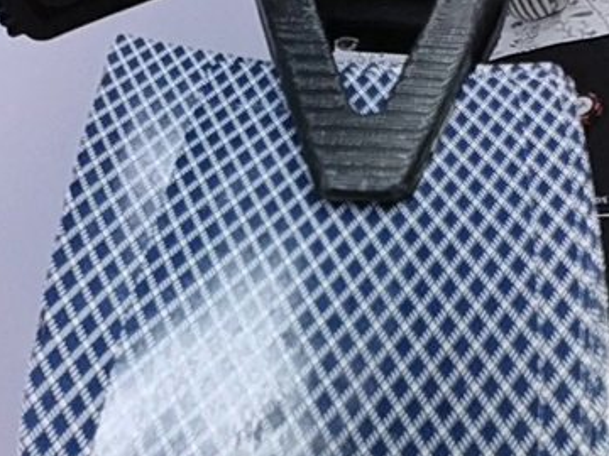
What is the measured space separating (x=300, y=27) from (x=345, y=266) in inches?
1.79

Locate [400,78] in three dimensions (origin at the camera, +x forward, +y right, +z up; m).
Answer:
(0.097, 0.017, 0.026)

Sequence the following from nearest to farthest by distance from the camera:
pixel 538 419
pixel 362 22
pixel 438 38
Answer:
pixel 538 419 < pixel 438 38 < pixel 362 22

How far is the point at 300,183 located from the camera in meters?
0.10

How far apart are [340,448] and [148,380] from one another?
3.0 centimetres

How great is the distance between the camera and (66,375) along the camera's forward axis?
3.30 inches

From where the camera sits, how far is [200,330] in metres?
0.09

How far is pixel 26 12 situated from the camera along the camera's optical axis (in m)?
0.14

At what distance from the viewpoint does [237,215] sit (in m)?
0.09

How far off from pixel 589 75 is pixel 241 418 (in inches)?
21.31

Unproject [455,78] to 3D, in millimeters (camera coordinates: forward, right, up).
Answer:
(96, 27, 26)

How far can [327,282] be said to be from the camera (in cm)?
8.7

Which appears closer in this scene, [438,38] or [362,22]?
[438,38]

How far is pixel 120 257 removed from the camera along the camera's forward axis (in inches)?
3.58

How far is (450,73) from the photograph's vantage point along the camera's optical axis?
0.10m

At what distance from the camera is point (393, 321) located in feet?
0.27

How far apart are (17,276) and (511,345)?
0.62 metres

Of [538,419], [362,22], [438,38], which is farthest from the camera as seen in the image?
[362,22]

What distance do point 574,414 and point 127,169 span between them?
3.23 inches

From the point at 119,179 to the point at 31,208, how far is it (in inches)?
22.38

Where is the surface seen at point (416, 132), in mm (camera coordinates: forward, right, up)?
(93, 19, 16)
